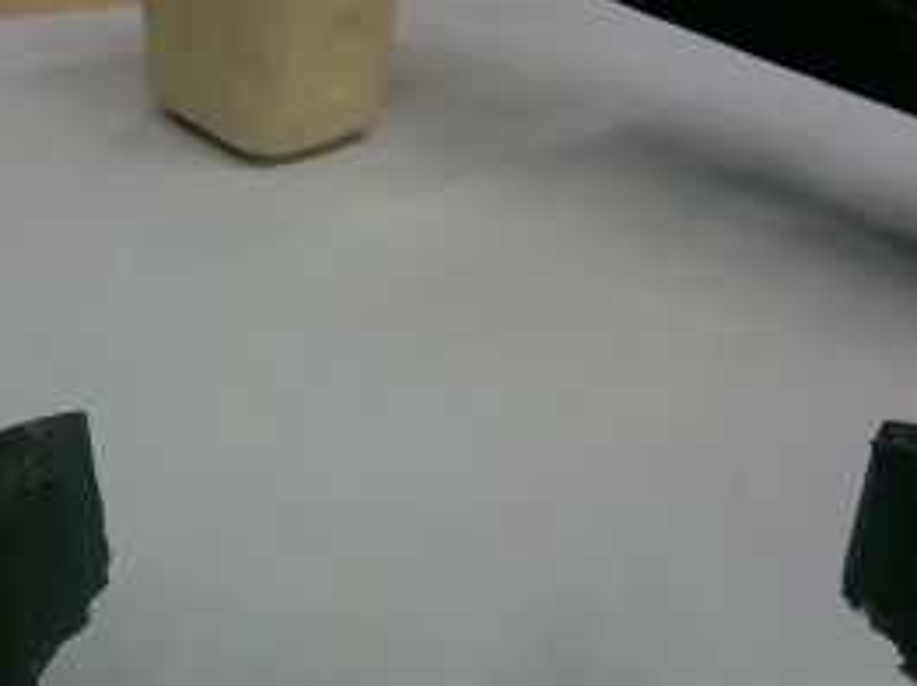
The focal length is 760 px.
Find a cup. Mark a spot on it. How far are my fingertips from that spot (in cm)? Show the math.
Where the fingertips would meet: pixel (471, 460), depth ≈ 11.2 cm
Cup: pixel (267, 68), depth ≈ 28.0 cm
Ahead = object depth − fingertip depth = 28.0 − 11.2 = 16.8 cm
Right of the fingertips ≈ -5.9 cm
Down from the fingertips ≈ -13.5 cm
Total distance = √(ahead² + right² + down²) = √(16.8² + (-5.9)² + (-13.5)²) = 22.3 cm
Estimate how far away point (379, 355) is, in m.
0.231
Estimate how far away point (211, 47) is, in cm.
28.5
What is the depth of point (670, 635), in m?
0.175
